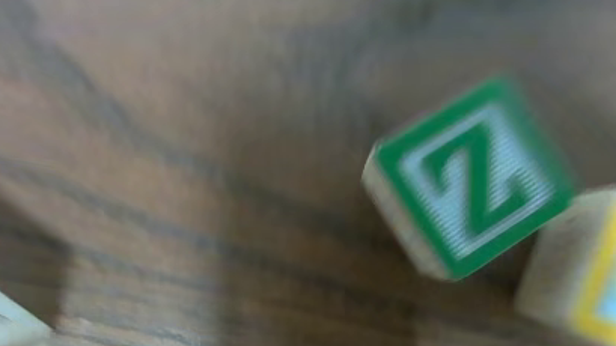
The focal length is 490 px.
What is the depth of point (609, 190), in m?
0.098
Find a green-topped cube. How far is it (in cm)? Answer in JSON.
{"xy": [467, 181], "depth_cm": 9.3}
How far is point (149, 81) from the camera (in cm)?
12.2
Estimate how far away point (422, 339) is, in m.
0.122
